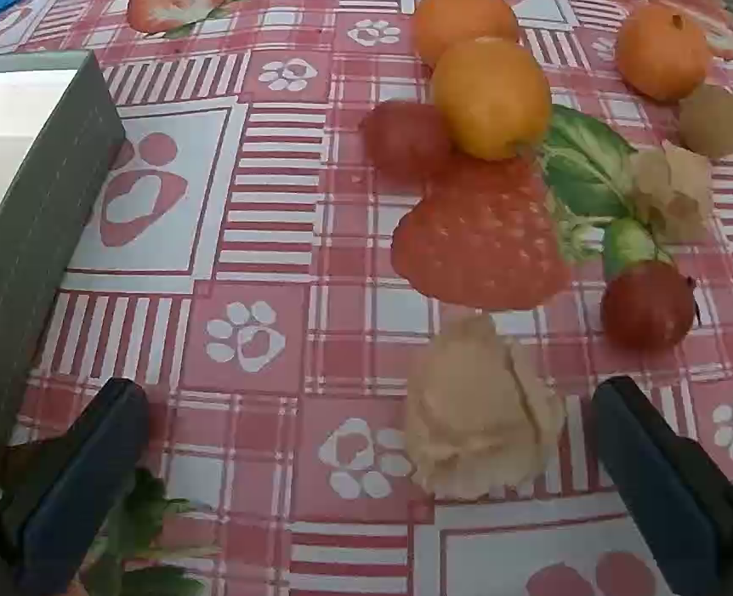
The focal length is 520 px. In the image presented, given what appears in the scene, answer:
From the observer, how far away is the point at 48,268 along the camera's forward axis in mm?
119

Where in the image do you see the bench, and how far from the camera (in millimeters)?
(296, 183), 144 millimeters

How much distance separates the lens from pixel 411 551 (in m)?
0.101

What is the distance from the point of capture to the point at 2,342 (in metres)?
0.102

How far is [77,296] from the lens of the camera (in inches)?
5.04

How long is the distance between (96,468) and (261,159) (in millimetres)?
99

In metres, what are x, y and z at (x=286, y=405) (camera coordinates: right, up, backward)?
(-0.018, -0.024, -0.116)

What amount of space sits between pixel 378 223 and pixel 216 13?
127mm

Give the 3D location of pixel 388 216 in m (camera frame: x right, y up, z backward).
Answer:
(0.006, 0.022, -0.139)

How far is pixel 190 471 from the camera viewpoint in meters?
0.108

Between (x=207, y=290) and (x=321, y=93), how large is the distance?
77mm

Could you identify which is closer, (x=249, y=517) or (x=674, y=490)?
(x=674, y=490)

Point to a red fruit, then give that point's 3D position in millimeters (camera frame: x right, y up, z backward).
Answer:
(646,306), at (64, -3, -107)

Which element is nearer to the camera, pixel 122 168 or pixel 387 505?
pixel 387 505

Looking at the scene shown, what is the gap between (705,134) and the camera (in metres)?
0.137

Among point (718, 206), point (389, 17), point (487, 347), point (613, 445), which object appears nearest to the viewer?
point (613, 445)

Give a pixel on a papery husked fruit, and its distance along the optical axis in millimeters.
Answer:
(479,412), 112 millimeters

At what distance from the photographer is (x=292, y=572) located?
9.9 centimetres

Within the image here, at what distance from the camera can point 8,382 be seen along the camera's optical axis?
0.105 metres

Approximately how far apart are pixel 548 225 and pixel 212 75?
0.124 m
